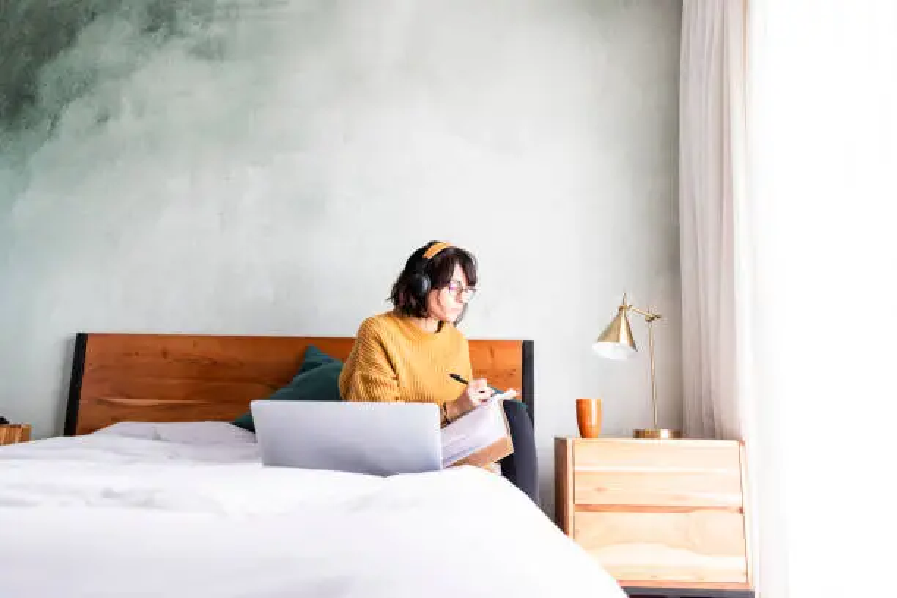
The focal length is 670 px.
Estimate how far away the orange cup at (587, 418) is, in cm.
242.6
